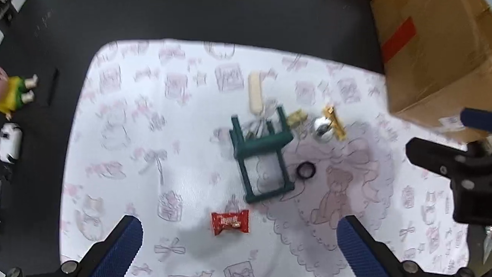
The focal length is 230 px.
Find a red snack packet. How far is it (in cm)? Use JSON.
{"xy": [229, 220], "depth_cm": 27.4}
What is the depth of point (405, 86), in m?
0.295
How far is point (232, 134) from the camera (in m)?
0.296
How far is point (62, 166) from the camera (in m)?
0.272
